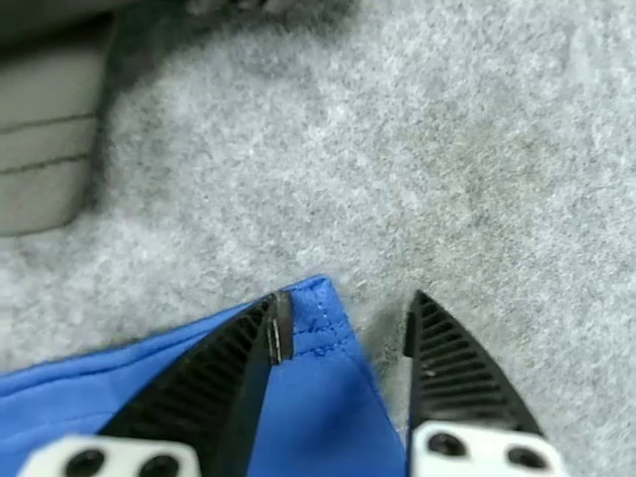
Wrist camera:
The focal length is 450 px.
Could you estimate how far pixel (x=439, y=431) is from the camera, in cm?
Approx. 7.6cm.
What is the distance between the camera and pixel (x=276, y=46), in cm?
Approx. 12.5cm.
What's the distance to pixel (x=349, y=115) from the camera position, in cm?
Approx. 13.2cm.
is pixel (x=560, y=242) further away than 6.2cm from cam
Yes.
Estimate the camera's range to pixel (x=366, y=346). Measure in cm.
Approx. 14.5cm.
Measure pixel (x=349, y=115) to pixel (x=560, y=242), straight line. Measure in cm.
Approx. 8.5cm.
